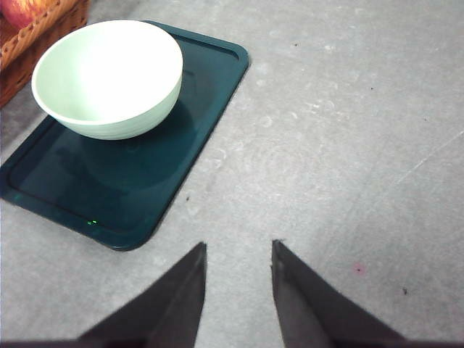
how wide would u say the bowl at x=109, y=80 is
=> Approximately 13.1cm.
